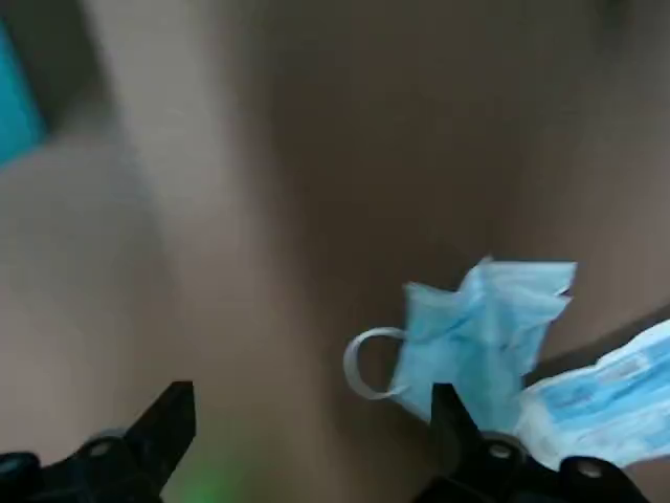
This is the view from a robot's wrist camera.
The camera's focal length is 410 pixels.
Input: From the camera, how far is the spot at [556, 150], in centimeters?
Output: 23.3 cm
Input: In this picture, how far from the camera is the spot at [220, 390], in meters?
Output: 0.318 m
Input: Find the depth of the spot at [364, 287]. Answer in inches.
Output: 10.8 in
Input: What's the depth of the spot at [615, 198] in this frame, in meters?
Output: 0.246 m
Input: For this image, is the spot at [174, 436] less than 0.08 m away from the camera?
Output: no
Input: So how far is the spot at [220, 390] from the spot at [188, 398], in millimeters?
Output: 193 mm
